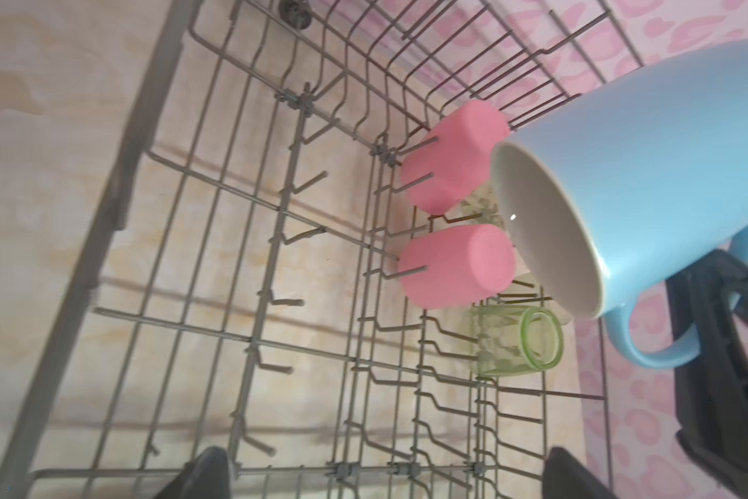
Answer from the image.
> Which way does the dish rack near (235, 311) travel if it's shoved inward, toward the photo's middle, right or left?
Right
> Is the dish rack near (235, 311)'s pixel x-coordinate greater than half the image width?
No
